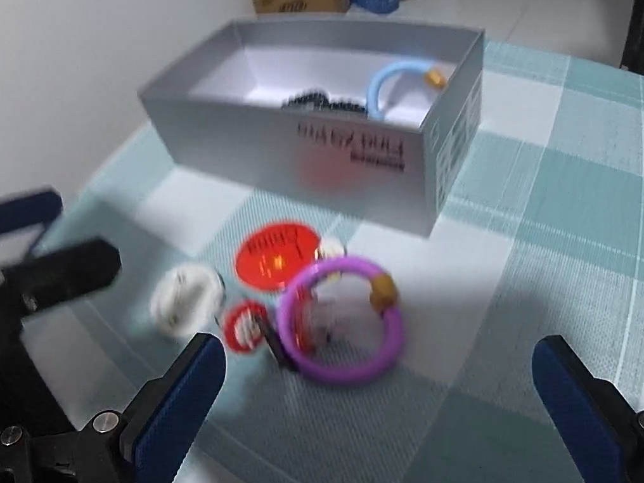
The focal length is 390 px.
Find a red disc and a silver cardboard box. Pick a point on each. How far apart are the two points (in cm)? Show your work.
Red disc: pixel (276, 251), depth ~ 17.4 cm
Silver cardboard box: pixel (220, 116), depth ~ 17.1 cm
Offset across the image ~ 7.0 cm
Depth offset = 17.4 - 17.1 = 0.3 cm
Distance = sqrt(offset across the image**2 + depth offset**2) = sqrt(7.0**2 + 0.3**2) = 7.0 cm
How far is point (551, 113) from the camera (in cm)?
22.5
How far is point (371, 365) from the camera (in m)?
0.134
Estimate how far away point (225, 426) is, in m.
0.131
